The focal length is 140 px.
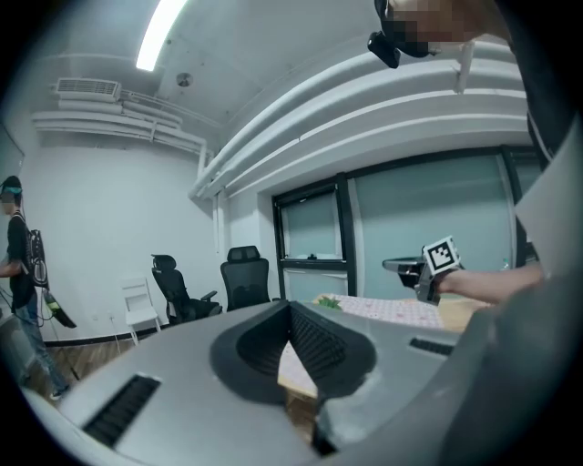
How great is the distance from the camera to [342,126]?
2.867ft

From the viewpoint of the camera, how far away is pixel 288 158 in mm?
1285

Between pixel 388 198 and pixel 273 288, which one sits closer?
pixel 388 198

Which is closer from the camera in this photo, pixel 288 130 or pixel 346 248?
pixel 288 130

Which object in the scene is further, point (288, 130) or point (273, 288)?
point (273, 288)

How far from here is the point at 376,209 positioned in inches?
45.50

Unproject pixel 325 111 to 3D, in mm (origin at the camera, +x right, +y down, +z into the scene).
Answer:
(224, -800, 713)

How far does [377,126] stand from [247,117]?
6.196ft

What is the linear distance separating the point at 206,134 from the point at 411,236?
10.965 feet

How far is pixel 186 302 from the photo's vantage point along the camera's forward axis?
1.120 metres

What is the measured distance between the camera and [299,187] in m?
1.580

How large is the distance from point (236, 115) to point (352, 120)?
187.8cm

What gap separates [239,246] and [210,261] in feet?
2.246

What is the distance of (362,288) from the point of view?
121.7cm

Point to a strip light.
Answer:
(160, 35)

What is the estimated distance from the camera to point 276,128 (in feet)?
3.061

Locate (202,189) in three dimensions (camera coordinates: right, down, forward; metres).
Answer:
(-1.357, -0.665, 1.841)

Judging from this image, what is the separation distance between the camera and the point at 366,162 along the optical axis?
1037 mm
